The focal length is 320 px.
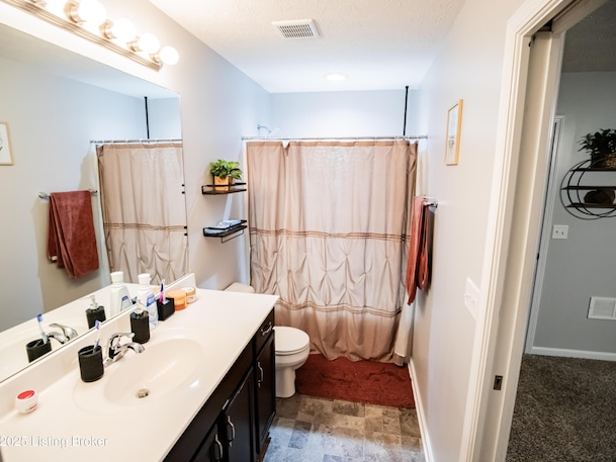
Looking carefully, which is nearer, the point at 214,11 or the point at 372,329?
the point at 214,11

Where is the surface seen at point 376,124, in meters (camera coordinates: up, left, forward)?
(1.12, -0.73, 3.32)

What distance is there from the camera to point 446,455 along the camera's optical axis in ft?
4.91

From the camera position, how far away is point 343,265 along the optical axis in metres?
2.68

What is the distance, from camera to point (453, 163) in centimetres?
156

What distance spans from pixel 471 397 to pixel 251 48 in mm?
2292

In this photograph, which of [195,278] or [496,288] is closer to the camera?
[496,288]

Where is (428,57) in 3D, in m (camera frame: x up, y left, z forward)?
(1.24, -0.86, 2.24)

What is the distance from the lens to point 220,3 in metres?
1.56

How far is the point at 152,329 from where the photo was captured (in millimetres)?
1508

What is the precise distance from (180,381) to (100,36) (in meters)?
1.48

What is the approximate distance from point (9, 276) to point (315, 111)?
2949 millimetres

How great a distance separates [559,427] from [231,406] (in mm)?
2130

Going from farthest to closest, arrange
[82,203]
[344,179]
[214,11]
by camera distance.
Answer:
[344,179]
[214,11]
[82,203]

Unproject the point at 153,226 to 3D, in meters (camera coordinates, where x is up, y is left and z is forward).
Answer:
(0.02, 0.86, 1.77)

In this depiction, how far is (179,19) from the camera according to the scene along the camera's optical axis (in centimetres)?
174

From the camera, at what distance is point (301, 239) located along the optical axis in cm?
269

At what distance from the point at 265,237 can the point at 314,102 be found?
1.63m

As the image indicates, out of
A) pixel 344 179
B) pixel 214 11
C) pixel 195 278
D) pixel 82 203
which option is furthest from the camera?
pixel 344 179

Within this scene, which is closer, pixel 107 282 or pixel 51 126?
pixel 51 126

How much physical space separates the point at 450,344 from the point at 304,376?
142cm

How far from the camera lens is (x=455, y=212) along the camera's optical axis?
153cm

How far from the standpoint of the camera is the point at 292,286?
2.78 metres
